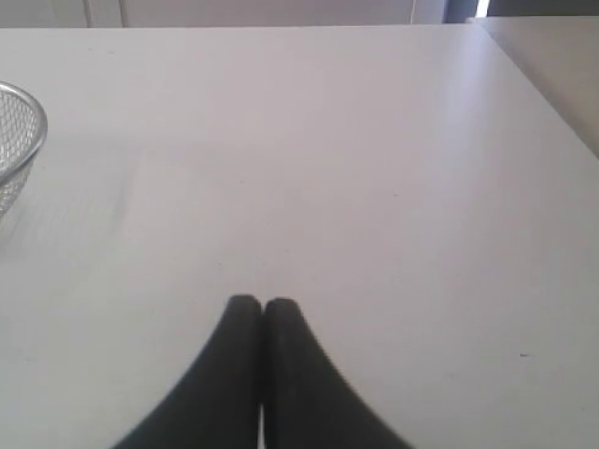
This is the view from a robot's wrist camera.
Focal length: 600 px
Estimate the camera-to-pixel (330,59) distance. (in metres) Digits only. 0.605
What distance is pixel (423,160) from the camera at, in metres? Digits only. 0.459
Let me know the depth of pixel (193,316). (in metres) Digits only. 0.331
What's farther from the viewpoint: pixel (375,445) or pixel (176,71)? pixel (176,71)
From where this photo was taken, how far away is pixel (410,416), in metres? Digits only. 0.288
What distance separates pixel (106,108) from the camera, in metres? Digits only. 0.518
